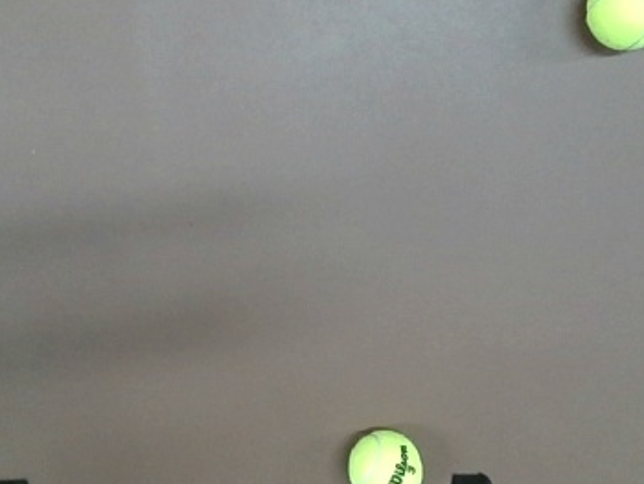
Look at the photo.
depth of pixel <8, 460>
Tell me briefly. Maybe 27.1 in.
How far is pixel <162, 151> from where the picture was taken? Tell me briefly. 24.8 in or so.
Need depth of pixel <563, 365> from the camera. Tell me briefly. I'd say 27.4 in.
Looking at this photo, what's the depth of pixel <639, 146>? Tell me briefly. 25.7 in, roughly.
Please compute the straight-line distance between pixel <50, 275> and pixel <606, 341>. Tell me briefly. About 20.8 in, straight-line.
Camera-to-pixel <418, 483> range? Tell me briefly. The depth is 25.9 in.
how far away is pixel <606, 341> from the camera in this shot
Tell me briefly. Estimated at 27.2 in.
